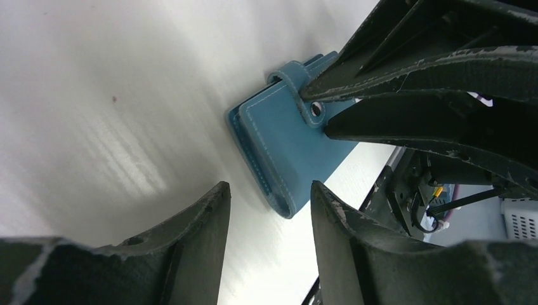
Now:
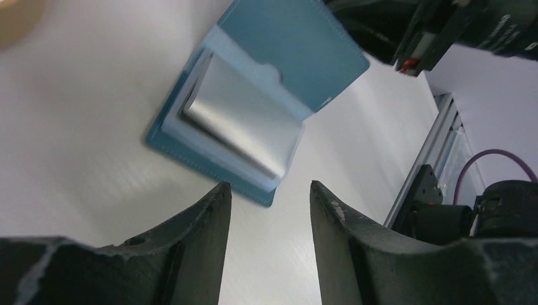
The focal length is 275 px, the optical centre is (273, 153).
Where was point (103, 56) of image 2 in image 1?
out of view
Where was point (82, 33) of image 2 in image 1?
out of view
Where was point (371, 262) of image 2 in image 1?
on the gripper
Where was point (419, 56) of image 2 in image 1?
moved
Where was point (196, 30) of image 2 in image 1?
out of view
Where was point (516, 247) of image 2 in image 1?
on the gripper
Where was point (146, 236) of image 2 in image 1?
on the gripper
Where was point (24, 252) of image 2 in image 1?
on the gripper
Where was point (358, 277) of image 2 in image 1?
on the gripper
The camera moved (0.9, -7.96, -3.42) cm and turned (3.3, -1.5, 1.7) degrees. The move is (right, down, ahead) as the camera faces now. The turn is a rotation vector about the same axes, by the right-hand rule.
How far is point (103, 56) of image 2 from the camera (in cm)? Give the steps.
Same point in image 1: out of view, so can't triangulate
Estimated depth ≈ 15.6 cm
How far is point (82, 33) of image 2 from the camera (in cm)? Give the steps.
Same point in image 1: out of view, so can't triangulate
Estimated depth ≈ 15.1 cm
